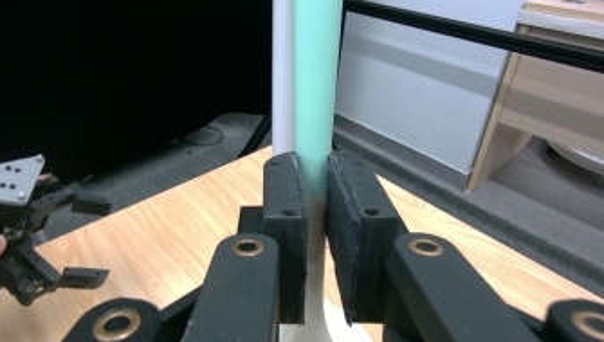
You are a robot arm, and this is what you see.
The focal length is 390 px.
(1) Checking: how far is the spot at pixel (561, 9) from my camera right now in metres? No need to be exact. Answer in a sentence.
Solution: Seen from the camera, the spot at pixel (561, 9) lies at a depth of 1.2 m.
(2) distance camera the spot at pixel (368, 13)
(in metres) No need to be exact. Answer in a sentence.
Solution: The depth at the spot at pixel (368, 13) is 1.3 m.
(3) How distant is the spot at pixel (561, 9) from the spot at pixel (458, 166) in metres? No need to be exact. Answer in a sentence.
Solution: A straight line from the spot at pixel (458, 166) to the spot at pixel (561, 9) would be 0.6 m long.
(4) Can you tell how far the spot at pixel (458, 166) is from the camera in metres? No need to be exact. Answer in a sentence.
Solution: As far as I can tell, the spot at pixel (458, 166) is 1.6 m from the camera.
(5) Which of the spot at pixel (372, 141) and the spot at pixel (451, 134) is the camera farther from? Answer in a sentence.
Solution: Looking at the spot at pixel (372, 141) and the spot at pixel (451, 134), the one further back is the spot at pixel (372, 141).
